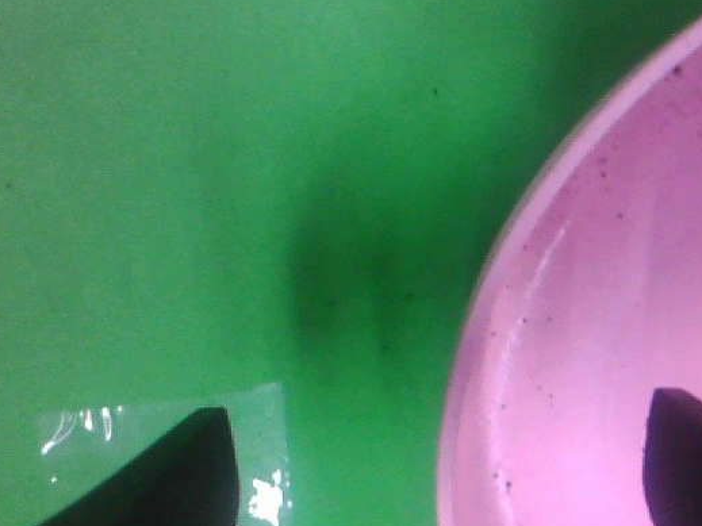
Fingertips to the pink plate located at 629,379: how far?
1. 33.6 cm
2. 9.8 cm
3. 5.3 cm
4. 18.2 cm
3
